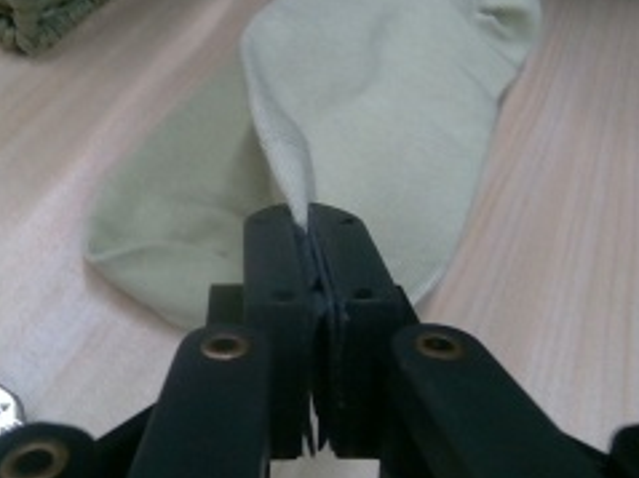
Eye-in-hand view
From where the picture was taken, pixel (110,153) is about 0.153 metres away.
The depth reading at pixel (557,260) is 0.192 metres.
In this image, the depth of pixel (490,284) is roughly 0.177 metres.
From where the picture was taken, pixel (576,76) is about 0.247 metres away.
